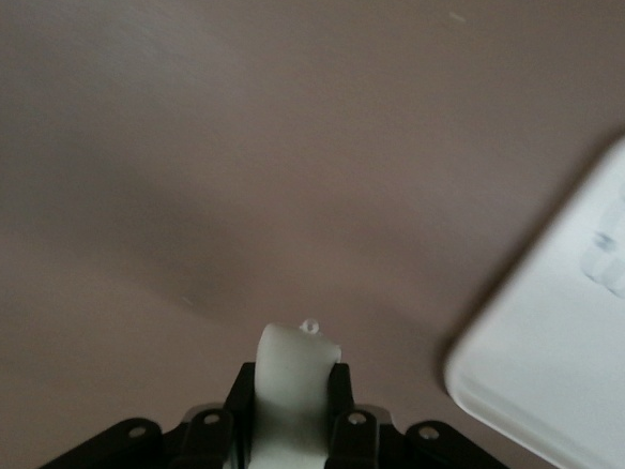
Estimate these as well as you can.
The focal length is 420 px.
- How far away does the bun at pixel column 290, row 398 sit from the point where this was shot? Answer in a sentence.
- Its depth is about 137 mm.
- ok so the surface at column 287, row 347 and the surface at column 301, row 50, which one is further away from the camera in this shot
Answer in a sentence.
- The surface at column 301, row 50 is further.
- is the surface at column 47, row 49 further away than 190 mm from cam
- Yes
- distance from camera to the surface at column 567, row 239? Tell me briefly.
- About 263 mm from the camera.
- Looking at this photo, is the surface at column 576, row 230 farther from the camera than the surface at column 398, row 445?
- Yes
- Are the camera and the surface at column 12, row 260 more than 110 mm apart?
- Yes
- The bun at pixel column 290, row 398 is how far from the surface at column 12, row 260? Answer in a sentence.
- It's about 241 mm.
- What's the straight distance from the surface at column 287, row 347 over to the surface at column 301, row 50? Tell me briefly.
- 178 mm
